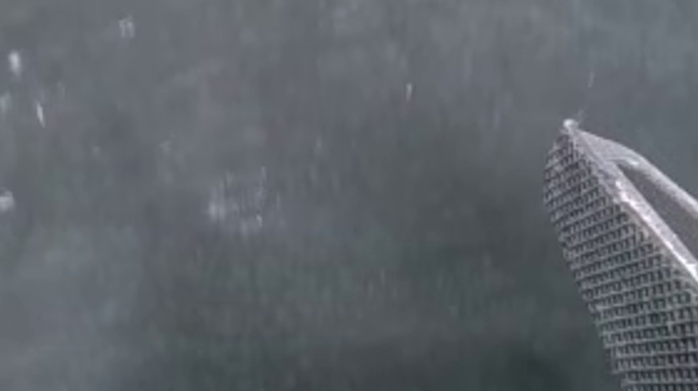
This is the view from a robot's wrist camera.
Next: the spot at (656, 220) or the spot at (56, 232), which is closer to the camera?
A) the spot at (56, 232)
B) the spot at (656, 220)
B
The spot at (168, 160) to the spot at (233, 43), how far?
A) 5.1 centimeters
B) 10.6 centimeters
A
Find the distance between the spot at (233, 43) and the camera.
A) 5.8 centimeters
B) 27.0 centimeters
C) 12.5 centimeters
D) 2.7 centimeters
B
If I'm looking through this camera, how far away is the spot at (103, 1)?
A) 60.2 centimeters
B) 27.5 centimeters
B
Could you estimate how far the spot at (168, 160) is from the camera?
A) 38.8 centimeters
B) 24.4 centimeters
B
Checking: how far is the spot at (395, 43) from my camera right now?
A) 60.0 centimeters
B) 12.7 centimeters
C) 27.6 centimeters
C
